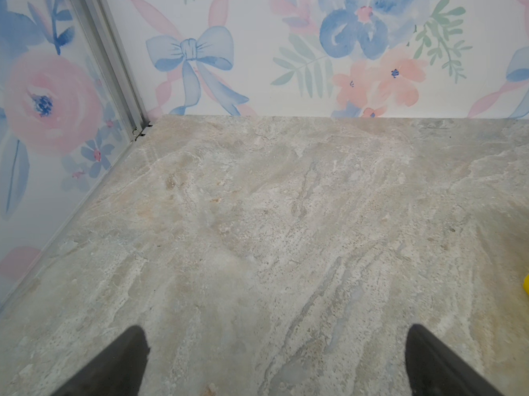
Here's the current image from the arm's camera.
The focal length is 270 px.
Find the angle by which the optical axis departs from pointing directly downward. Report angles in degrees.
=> 46°.
